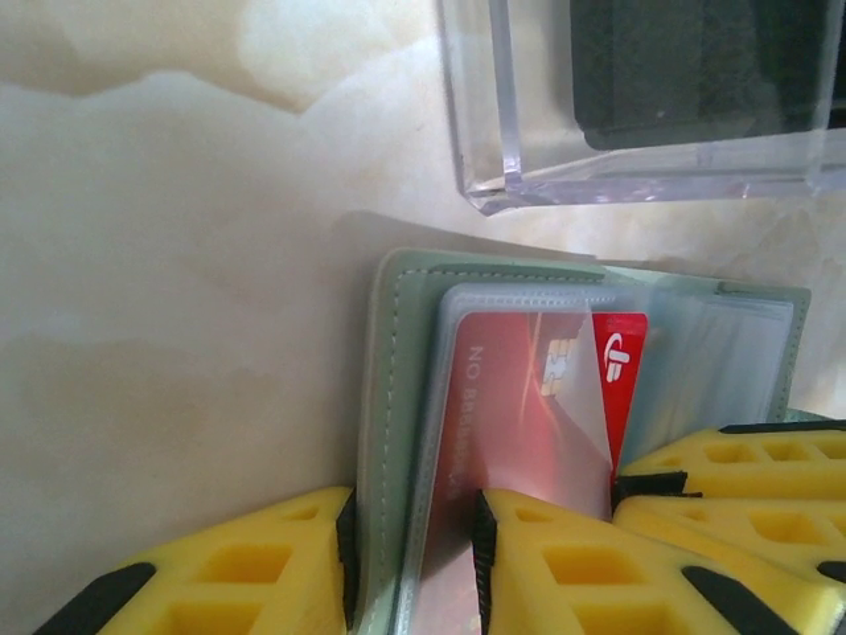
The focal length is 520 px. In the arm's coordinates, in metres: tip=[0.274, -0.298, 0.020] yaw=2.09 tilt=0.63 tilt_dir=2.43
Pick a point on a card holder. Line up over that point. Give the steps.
Card holder: at (394, 372)
Going straight down, the gripper lands at: (418, 511)
Gap right in the image ≈ -0.005 m
Gap up in the image ≈ 0.027 m
Image right, in the arm's axes = (cos(yaw), sin(yaw)) = (cos(2.09), sin(2.09)) = (-0.496, 0.868)
Image up, in the arm's axes = (-sin(yaw), cos(yaw)) = (-0.868, -0.496)
Move = gap right * image right + gap up * image up = -0.005 * (-0.496, 0.868) + 0.027 * (-0.868, -0.496) = (-0.021, -0.018) m
Goal = tip + move = (0.274, -0.298) + (-0.021, -0.018) = (0.253, -0.316) m
Length of the move = sqrt((-0.021)^2 + (-0.018)^2) = 0.028 m
Lined up before moving (within 0.02 m)? 0.028 >= 0.02, so no
